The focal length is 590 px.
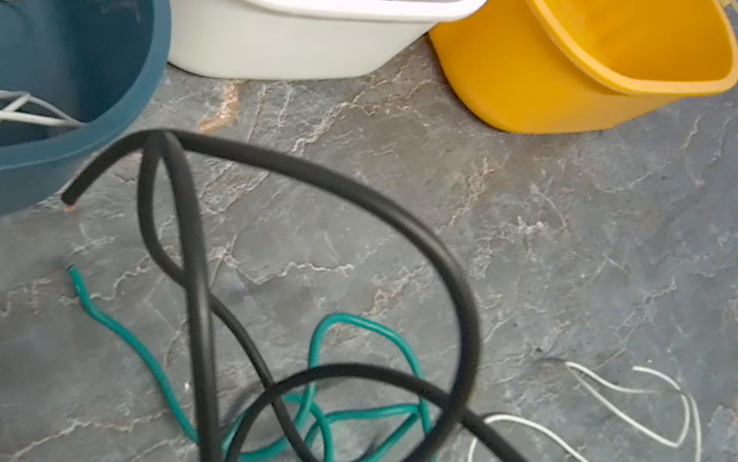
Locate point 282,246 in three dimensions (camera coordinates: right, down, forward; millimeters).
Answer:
(-36, 6, 236)

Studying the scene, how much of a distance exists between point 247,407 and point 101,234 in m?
0.07

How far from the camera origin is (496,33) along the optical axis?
29.6 centimetres

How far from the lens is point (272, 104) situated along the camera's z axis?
25.8 cm

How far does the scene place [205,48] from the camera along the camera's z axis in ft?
0.70

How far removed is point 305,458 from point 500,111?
193 millimetres

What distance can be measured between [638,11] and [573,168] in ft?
0.35

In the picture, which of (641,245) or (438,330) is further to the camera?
(641,245)

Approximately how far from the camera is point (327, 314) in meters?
0.24

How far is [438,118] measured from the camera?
0.32 m

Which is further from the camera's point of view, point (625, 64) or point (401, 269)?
point (625, 64)

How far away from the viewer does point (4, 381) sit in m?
0.16

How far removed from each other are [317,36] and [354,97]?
0.07 meters

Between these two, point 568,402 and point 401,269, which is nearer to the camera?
point 401,269

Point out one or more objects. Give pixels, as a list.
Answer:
- short black cable (442, 271)
- teal-green cable (352, 325)

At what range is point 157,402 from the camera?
0.19 meters

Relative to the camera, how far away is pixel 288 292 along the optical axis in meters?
0.23

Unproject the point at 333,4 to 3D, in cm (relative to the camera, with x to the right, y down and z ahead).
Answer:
(-1.3, -7.1, 20.0)
